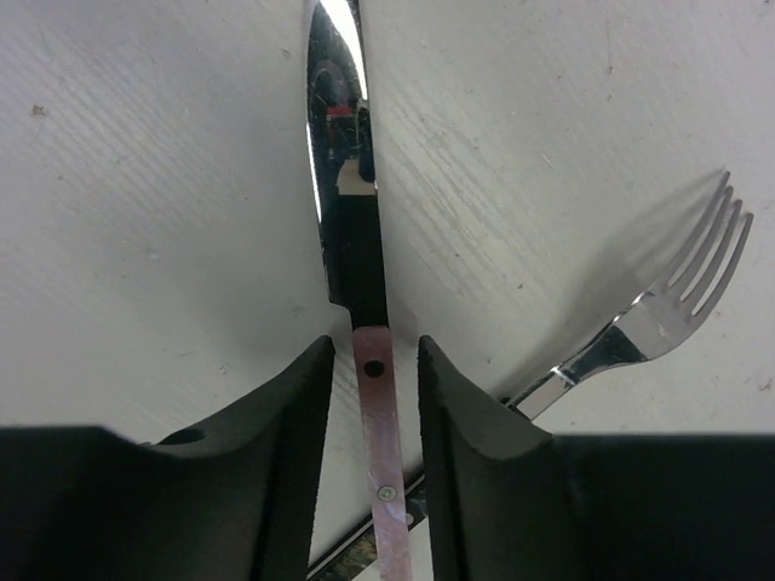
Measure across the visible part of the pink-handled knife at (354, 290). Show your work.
Physical size ~ 1.6 cm
Endpoints: (330, 293), (384, 288)
Apparent size = sqrt((384 - 330)**2 + (293 - 288)**2) = 54 px
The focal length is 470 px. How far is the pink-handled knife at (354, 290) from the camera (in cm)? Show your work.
Depth = focal length * physical size / apparent size = 470 * 1.6 / 54 = 13.9 cm
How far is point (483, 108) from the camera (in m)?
0.132
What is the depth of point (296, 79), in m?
0.124
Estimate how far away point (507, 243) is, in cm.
14.6
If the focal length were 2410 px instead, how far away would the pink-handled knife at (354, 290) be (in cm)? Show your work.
Depth = focal length * physical size / apparent size = 2410 * 1.6 / 54 = 71.4 cm
